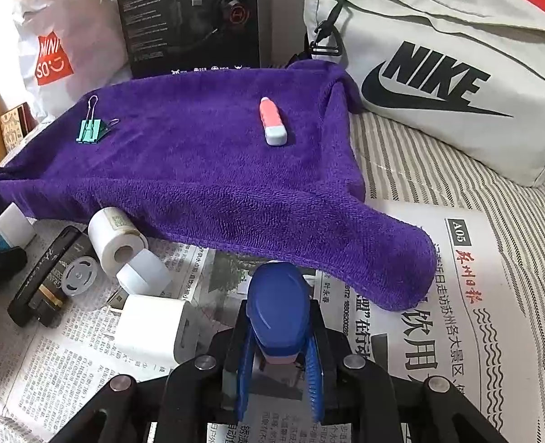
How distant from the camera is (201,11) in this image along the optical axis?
11.14 inches

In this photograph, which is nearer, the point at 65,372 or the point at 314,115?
the point at 65,372

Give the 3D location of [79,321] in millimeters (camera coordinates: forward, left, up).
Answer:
(122, 109, -54)

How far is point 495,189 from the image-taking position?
0.186 m

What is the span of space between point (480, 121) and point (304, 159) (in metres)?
0.165

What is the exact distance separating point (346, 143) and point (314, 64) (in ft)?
0.515

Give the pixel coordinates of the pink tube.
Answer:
[272, 121]

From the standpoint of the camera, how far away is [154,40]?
1.041ft

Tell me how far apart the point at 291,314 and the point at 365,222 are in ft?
0.164

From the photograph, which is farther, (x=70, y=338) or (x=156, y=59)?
(x=156, y=59)

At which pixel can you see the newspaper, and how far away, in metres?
[419, 338], 0.108 metres

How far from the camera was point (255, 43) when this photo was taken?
314 millimetres

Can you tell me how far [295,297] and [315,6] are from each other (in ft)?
0.933

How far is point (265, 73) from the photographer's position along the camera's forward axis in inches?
10.58

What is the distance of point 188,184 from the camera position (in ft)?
0.438

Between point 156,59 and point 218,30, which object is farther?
point 156,59

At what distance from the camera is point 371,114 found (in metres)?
0.270

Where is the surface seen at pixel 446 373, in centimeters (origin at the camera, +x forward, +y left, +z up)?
(9.4, -7.9, -6.8)

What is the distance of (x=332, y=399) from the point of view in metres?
0.061
